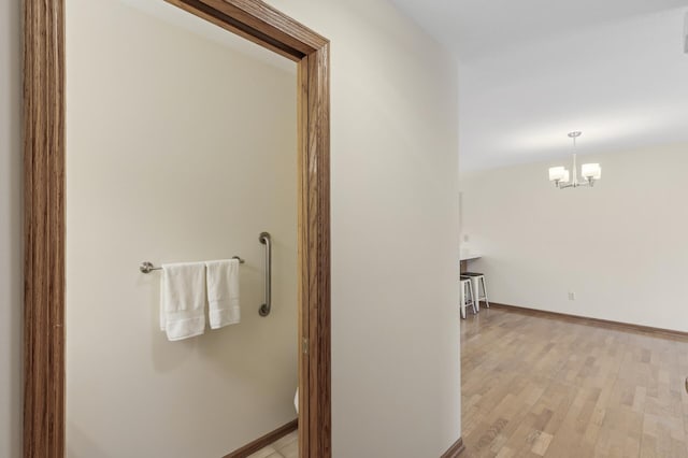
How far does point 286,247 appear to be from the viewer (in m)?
2.30

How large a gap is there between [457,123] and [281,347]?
1.86 m

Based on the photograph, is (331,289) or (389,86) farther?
(389,86)

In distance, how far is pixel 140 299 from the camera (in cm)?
168

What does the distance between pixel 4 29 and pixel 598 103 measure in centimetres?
357

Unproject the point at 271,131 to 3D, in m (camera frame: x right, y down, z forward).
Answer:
(-0.48, -0.64, 2.23)

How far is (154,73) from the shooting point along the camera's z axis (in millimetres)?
1712

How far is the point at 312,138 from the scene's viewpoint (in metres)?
1.21

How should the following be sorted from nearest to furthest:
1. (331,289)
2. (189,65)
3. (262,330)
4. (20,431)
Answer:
(20,431), (331,289), (189,65), (262,330)

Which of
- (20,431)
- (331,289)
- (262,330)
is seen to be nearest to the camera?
(20,431)

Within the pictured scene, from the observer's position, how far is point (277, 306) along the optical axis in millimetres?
2283

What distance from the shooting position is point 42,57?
66 cm

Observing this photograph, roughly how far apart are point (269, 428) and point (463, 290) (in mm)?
3842

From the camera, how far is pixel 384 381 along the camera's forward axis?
1.49 m

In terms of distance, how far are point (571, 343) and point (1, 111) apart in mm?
4995

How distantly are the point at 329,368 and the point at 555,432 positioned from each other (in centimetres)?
196

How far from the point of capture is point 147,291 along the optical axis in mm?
1709

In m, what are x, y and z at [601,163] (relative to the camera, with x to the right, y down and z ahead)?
(3.61, -0.91, 4.75)

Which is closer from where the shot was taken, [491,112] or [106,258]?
[106,258]

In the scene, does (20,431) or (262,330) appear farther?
(262,330)

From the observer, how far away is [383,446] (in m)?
1.49

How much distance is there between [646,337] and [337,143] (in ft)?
16.8

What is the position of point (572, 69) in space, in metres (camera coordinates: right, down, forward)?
(1.51, -1.05, 2.24)
